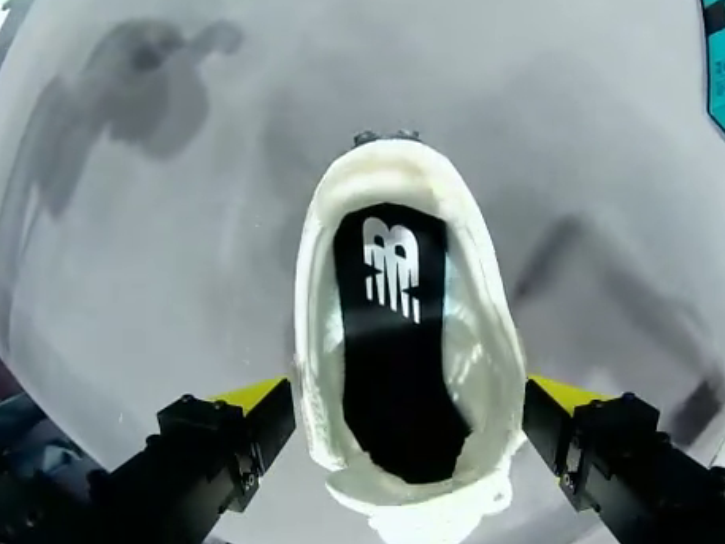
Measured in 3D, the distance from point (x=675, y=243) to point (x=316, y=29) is 13.6 in.
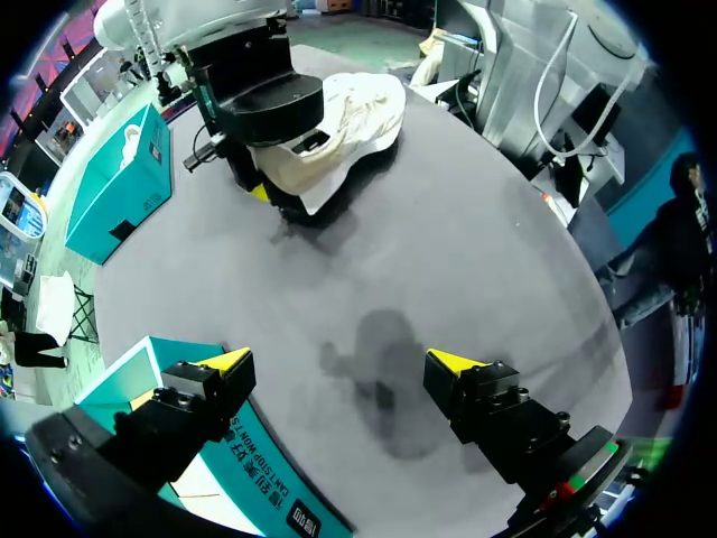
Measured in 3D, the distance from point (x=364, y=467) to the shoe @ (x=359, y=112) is 18.0 in.
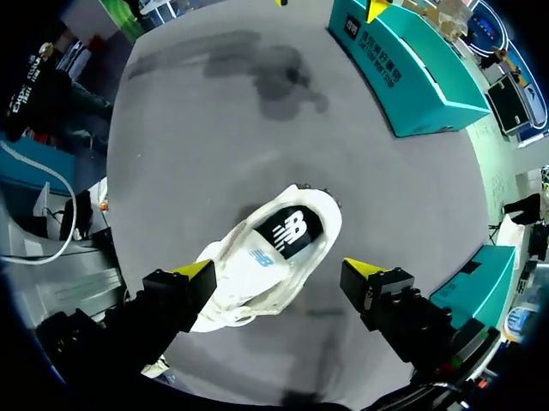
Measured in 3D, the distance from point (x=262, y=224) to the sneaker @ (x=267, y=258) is 1.4 in.
